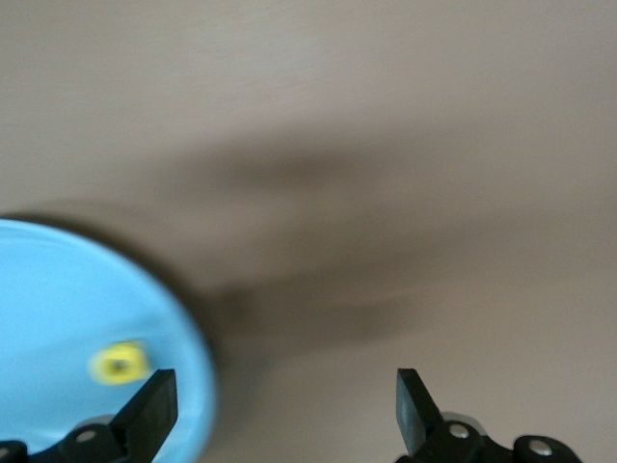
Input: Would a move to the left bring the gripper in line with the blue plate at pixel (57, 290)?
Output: yes
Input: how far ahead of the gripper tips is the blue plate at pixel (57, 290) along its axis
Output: about 4.1 centimetres
